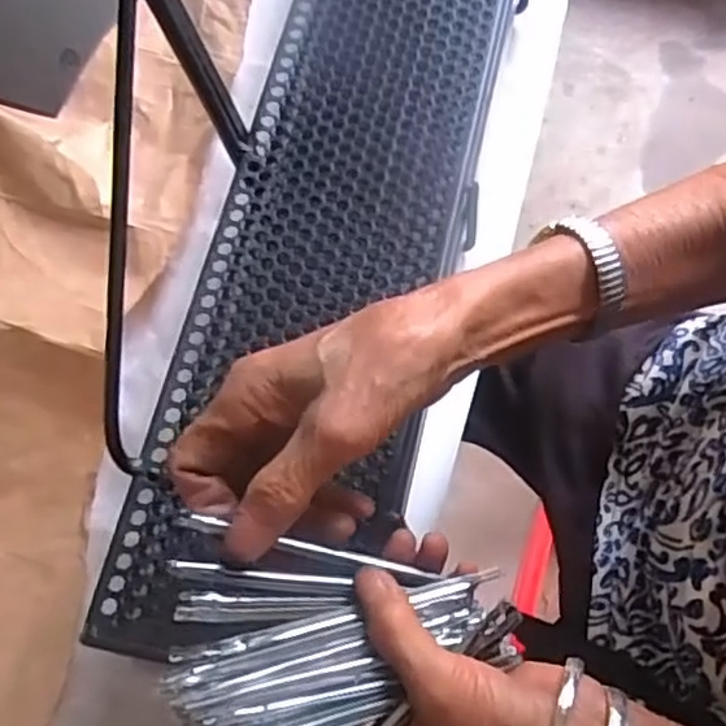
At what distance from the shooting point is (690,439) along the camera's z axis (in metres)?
0.474

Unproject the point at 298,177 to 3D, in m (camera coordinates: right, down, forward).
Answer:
(-0.038, -0.118, 0.500)

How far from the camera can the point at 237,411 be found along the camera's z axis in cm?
31.4

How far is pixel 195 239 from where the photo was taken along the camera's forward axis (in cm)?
58.8

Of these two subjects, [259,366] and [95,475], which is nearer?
[259,366]

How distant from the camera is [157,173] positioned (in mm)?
611

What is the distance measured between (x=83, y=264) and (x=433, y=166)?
262mm

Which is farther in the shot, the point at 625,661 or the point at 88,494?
the point at 88,494

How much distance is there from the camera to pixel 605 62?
1.409 metres

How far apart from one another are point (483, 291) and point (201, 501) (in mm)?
149

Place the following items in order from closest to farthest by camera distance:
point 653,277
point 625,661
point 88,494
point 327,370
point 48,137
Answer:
point 327,370 < point 653,277 < point 625,661 < point 88,494 < point 48,137

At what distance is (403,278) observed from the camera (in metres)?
0.475

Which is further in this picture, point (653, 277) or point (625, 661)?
point (625, 661)

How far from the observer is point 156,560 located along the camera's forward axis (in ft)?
1.390

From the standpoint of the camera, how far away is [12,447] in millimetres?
545

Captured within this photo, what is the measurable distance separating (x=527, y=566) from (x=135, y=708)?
61.9 centimetres

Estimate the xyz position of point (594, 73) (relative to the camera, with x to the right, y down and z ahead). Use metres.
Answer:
(0.442, -0.545, 1.406)

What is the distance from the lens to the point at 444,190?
486 millimetres

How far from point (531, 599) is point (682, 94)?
967 millimetres

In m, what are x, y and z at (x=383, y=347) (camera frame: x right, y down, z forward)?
(0.010, -0.006, 0.308)

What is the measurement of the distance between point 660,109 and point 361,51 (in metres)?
1.028

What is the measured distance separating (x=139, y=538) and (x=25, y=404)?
0.561ft

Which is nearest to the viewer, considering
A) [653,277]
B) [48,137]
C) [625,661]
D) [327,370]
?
[327,370]
